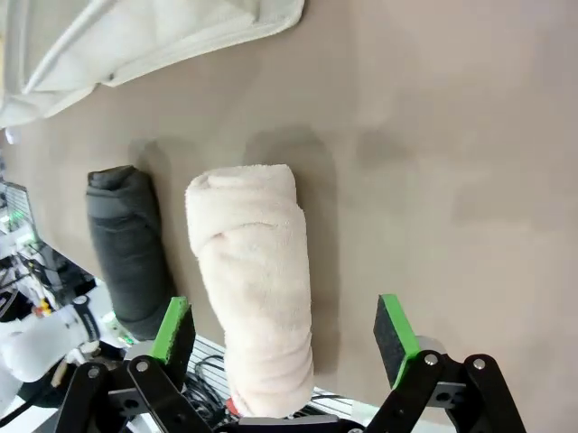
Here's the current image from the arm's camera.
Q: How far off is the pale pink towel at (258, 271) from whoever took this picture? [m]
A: About 0.202 m.
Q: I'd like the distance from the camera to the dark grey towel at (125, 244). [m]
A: About 0.305 m.
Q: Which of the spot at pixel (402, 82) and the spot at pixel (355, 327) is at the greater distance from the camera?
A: The spot at pixel (355, 327).
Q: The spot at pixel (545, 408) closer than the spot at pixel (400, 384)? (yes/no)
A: No.
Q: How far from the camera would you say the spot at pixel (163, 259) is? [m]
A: About 0.358 m.
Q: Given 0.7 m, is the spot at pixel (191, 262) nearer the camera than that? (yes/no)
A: Yes.
